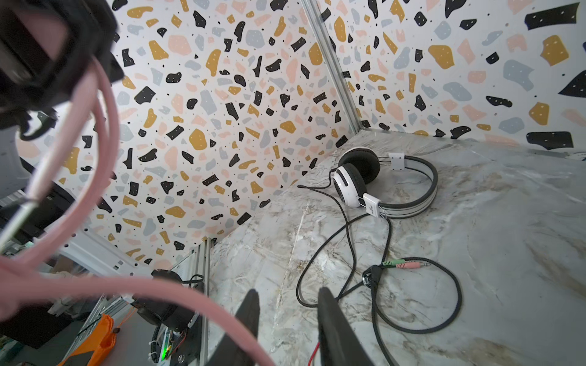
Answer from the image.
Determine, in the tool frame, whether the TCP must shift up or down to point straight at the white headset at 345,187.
down
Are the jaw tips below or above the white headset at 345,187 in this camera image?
below
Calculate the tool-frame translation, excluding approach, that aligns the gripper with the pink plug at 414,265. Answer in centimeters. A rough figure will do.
21 cm to the right, 17 cm down
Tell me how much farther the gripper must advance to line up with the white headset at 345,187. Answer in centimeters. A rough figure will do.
34 cm
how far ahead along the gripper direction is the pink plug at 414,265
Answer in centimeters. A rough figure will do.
17 cm
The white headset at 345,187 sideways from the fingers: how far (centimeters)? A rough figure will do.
13 cm to the right
